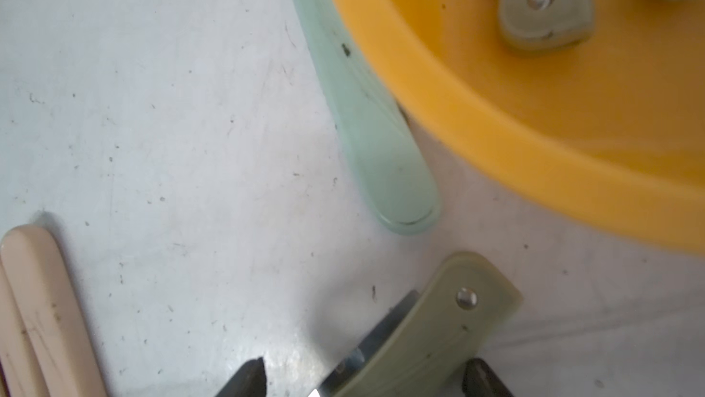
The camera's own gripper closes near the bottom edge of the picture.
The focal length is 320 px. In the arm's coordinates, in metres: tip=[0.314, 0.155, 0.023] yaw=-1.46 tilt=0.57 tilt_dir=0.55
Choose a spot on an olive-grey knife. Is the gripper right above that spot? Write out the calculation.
Olive-grey knife: pixel (395, 368)
Going straight down, the gripper lands at: (366, 377)
Gap right in the image ~ 0.009 m
Gap up in the image ~ 0.005 m
Image right, in the arm's axes = (cos(yaw), sin(yaw)) = (cos(-1.46), sin(-1.46)) = (0.111, -0.994)
Image up, in the arm's axes = (-sin(yaw), cos(yaw)) = (0.994, 0.111)
Move = gap right * image right + gap up * image up = 0.009 * (0.111, -0.994) + 0.005 * (0.994, 0.111) = (0.006, -0.008) m
Target = tip + move = (0.314, 0.155) + (0.006, -0.008) = (0.320, 0.147) m
Distance to move = sqrt(0.006**2 + (-0.008)**2) = 0.010 m
Lined up (within 0.02 m)? 0.010 < 0.02, so yes
